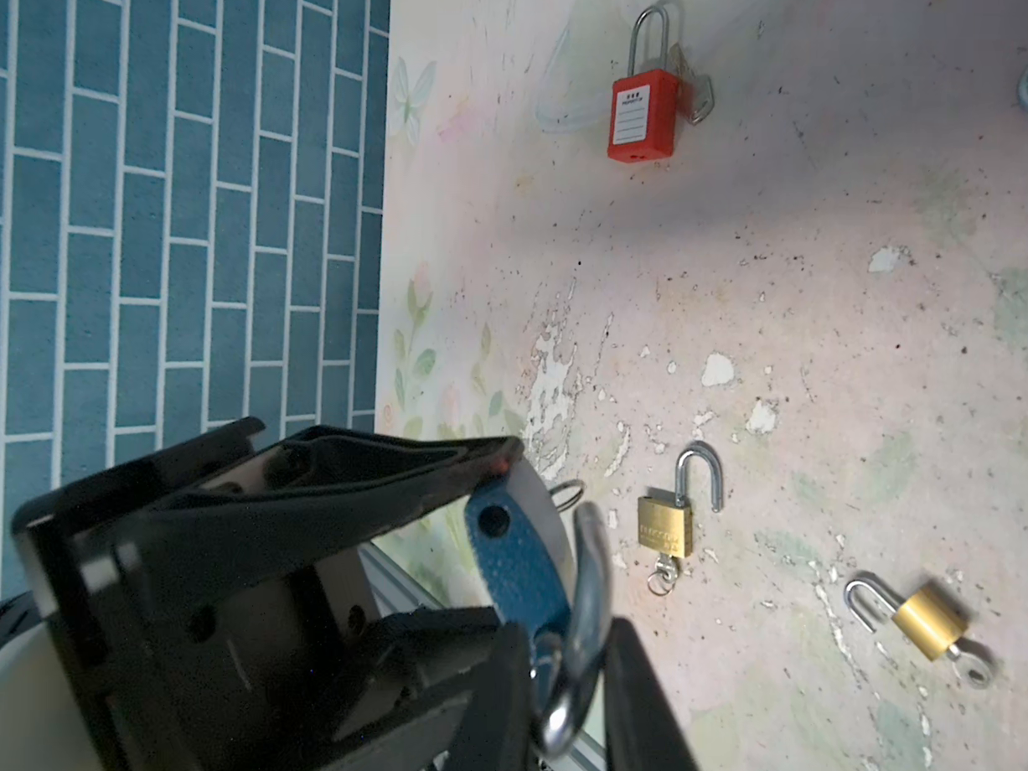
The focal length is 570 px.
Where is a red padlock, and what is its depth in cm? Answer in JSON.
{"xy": [648, 93], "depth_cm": 33.8}
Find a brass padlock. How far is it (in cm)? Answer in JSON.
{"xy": [927, 617], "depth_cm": 23.2}
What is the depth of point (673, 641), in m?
0.341
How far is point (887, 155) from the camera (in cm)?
25.6
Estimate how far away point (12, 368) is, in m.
0.529
